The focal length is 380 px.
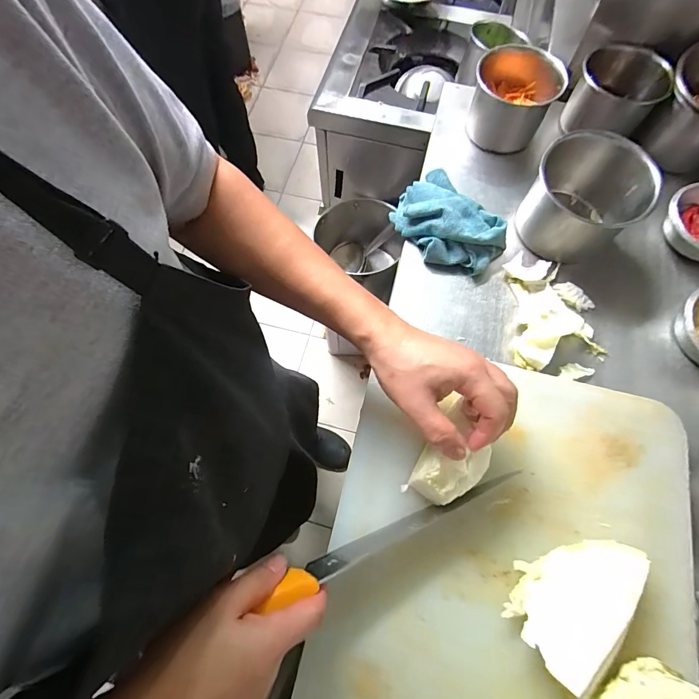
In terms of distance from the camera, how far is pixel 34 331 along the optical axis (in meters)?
0.15

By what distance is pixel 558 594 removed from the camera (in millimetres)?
335

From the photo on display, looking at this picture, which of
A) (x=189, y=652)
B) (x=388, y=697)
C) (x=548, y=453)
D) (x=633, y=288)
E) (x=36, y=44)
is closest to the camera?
(x=36, y=44)

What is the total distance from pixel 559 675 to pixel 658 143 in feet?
2.21

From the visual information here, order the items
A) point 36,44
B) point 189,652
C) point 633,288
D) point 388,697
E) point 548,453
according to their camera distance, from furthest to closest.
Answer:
1. point 633,288
2. point 548,453
3. point 388,697
4. point 189,652
5. point 36,44

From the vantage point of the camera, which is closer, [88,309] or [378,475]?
[88,309]

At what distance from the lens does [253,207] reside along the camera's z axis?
1.088ft

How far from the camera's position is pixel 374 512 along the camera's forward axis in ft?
1.25

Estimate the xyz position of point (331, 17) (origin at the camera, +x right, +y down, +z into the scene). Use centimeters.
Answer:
(-9.6, -177.4, 201.4)

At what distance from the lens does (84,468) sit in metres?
0.19

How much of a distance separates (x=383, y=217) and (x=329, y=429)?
2.323 feet

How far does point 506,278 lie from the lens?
0.50 metres

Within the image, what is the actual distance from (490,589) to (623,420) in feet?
0.75

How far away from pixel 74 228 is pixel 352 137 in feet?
2.58

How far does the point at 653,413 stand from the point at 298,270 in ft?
1.34

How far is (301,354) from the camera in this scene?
1425 millimetres

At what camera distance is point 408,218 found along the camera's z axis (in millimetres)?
510

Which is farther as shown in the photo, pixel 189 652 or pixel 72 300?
pixel 189 652

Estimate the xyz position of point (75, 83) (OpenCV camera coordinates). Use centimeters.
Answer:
(-12.1, -11.8, 16.7)

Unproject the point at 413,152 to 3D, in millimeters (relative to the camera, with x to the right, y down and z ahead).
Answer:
(136, -421, 805)

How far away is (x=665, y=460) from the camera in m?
0.39

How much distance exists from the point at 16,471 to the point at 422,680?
0.36m

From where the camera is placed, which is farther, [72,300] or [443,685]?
[443,685]
